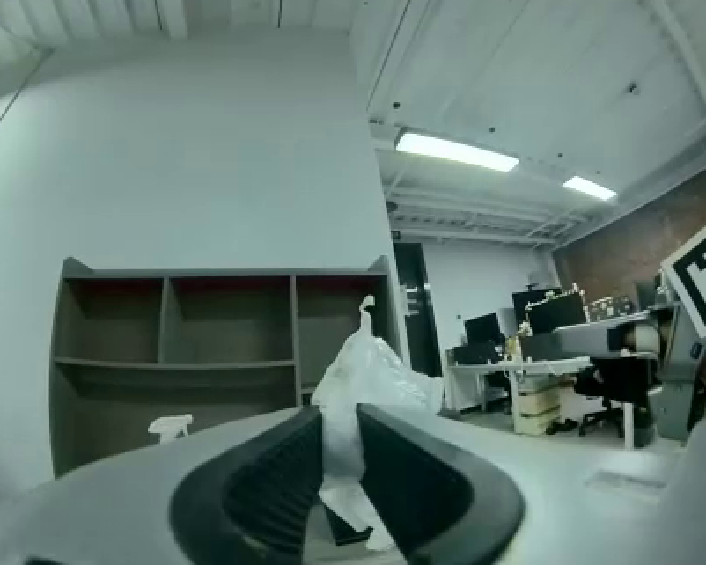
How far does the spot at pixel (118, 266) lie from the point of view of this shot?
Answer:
0.59 m
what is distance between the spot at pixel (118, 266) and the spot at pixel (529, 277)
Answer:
5.24 m
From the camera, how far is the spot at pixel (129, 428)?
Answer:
0.48 m
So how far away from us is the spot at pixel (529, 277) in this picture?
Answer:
4.27 m
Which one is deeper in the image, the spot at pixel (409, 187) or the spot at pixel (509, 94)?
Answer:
the spot at pixel (409, 187)
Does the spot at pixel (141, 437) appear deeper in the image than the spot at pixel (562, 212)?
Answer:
no
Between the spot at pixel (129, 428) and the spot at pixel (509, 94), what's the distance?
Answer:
2.87 m
